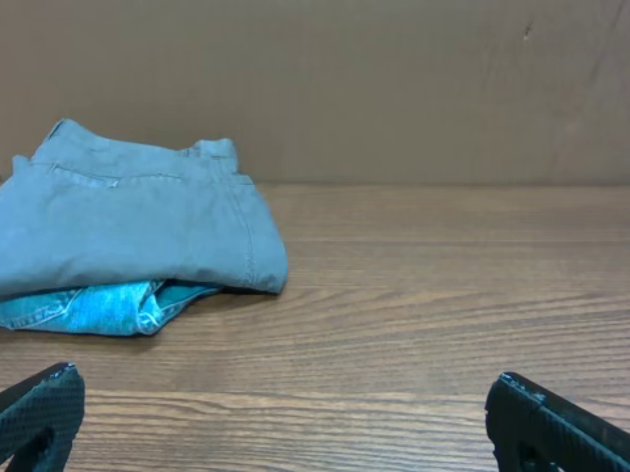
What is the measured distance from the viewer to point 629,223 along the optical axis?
0.537 metres

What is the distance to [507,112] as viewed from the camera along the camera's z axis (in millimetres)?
574

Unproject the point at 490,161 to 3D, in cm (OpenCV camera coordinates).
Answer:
(24.6, -10.5, 61.5)

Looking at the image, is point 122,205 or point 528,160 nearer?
point 122,205

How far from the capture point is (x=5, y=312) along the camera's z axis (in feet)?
1.055

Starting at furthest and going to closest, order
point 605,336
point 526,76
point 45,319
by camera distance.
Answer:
1. point 526,76
2. point 605,336
3. point 45,319

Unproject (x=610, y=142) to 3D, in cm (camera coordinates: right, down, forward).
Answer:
(40.4, -12.9, 60.4)

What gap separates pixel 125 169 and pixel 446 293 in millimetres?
344

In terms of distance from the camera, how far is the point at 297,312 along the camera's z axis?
375mm

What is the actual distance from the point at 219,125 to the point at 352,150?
0.608 ft

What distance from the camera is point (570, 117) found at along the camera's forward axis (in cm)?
58.1

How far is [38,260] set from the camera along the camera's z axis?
0.999ft

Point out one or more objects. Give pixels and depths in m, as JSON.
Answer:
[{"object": "brown cardboard wall", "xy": [394, 79], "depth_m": 0.543}]

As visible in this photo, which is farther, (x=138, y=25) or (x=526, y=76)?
(x=526, y=76)

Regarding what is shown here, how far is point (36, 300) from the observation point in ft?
1.040

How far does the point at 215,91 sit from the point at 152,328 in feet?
1.133

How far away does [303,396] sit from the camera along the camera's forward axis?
0.977 ft

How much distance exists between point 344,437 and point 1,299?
0.279 metres
